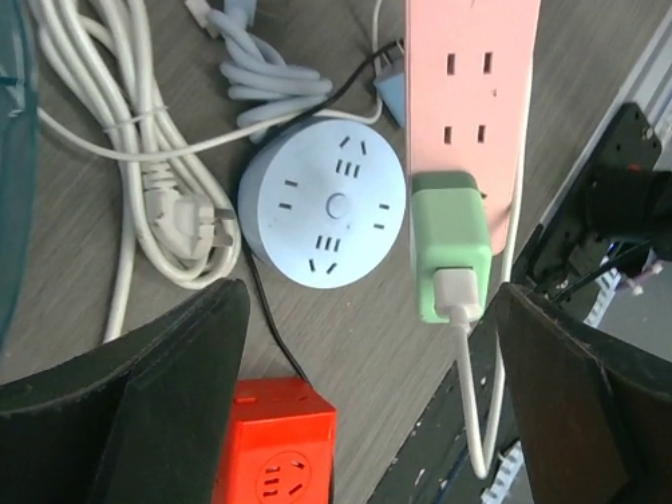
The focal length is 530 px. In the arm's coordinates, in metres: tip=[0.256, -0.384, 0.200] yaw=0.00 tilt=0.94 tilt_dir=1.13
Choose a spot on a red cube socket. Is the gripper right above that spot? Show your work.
Red cube socket: at (276, 467)
Spot straight below the gripper: (224, 241)
Offset right in the image ~ 0.016 m
Offset up in the image ~ -0.117 m
Image right, in the arm's axes = (cos(yaw), sin(yaw)) = (cos(0.00), sin(0.00)) = (1.000, 0.000)
Image up, in the arm's axes = (-sin(yaw), cos(yaw)) = (0.000, 1.000)
Move = offset right * image right + offset up * image up = 0.016 * (1.000, 0.000) + (-0.117) * (0.000, 1.000) = (0.016, -0.117) m
Goal = tip + move = (0.256, -0.384) + (0.016, -0.117) = (0.272, -0.501) m
Length of the move = sqrt(0.016**2 + (-0.117)**2) = 0.118 m
Lined up (within 0.02 m)? 0.118 >= 0.02, so no
